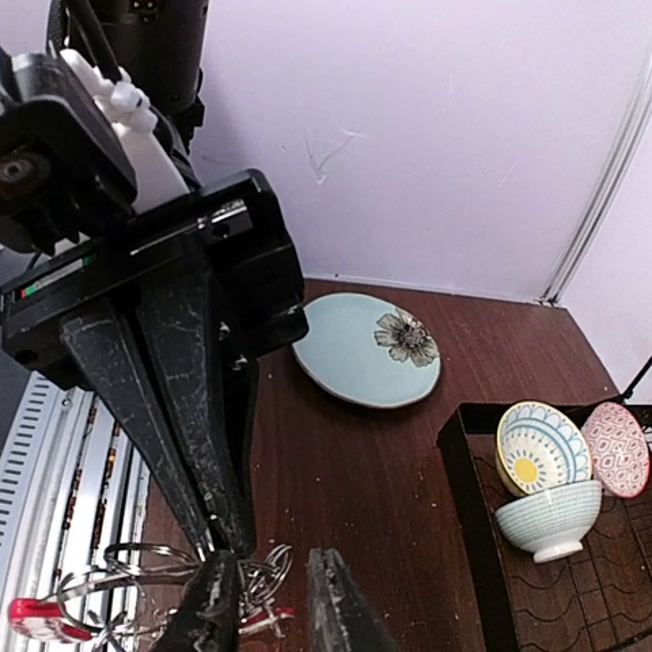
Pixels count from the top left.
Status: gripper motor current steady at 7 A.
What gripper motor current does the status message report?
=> 7 A
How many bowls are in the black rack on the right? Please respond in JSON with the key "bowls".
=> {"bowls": 3}
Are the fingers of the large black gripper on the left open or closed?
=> Closed or nearly closed
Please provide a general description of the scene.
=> A black robotic gripper reaches over a dark brown wooden surface and is near a tangle of metal wire loops with red parts. A light blue plate with a dark flower design lies on the surface, and several patterned bowls rest in a black rack on the right. Pale walls enclose the workspace.
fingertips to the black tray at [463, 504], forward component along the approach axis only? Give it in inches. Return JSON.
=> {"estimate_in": 9.2}
